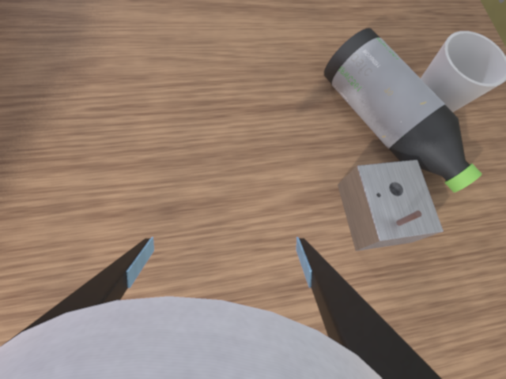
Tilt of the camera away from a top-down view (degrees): 23
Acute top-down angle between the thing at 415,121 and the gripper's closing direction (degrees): 54
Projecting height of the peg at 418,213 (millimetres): 27
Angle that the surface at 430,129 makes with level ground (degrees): 33
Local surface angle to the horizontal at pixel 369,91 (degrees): 61
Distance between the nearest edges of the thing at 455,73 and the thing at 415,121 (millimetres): 12
